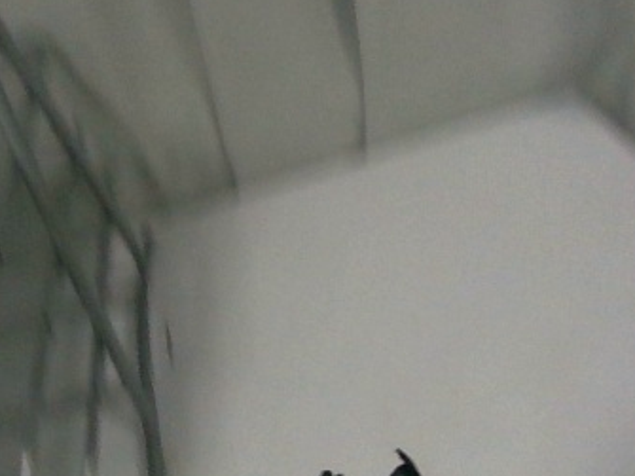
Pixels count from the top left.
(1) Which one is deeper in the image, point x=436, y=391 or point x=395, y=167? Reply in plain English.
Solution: The farther one is point x=395, y=167.
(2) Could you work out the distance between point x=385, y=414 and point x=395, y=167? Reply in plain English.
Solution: 0.288m or so.
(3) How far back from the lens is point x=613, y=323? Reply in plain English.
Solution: I'd estimate 0.512m.
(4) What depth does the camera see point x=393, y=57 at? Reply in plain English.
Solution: Roughly 0.647m.
